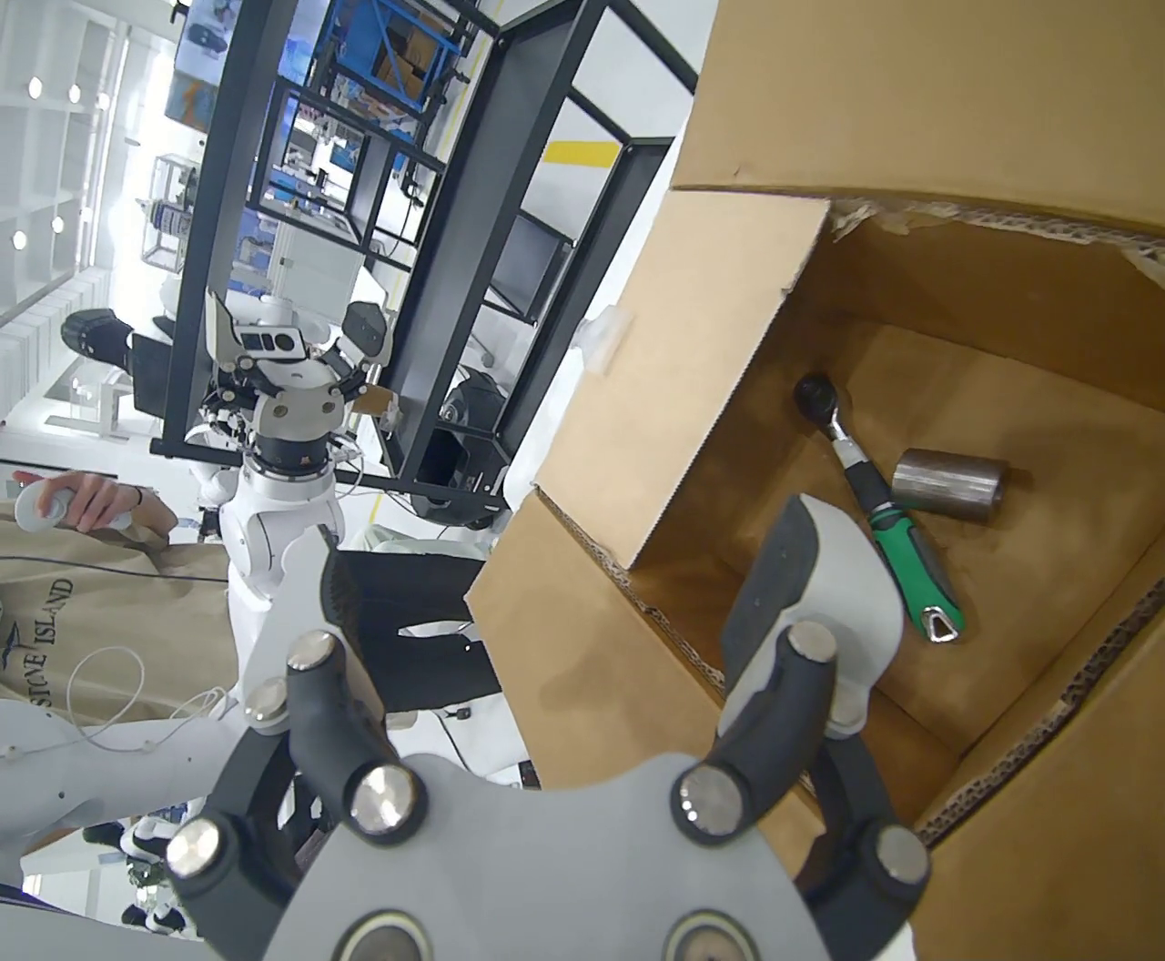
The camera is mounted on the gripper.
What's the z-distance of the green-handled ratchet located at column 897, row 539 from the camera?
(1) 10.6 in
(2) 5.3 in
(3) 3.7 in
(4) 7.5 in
1
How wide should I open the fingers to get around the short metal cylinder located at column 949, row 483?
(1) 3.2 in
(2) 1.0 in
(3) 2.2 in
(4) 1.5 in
4
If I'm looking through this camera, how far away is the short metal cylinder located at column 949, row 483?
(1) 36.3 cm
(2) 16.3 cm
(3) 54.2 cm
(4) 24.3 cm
4
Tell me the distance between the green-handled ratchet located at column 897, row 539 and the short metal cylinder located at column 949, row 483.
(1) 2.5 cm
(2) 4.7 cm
2
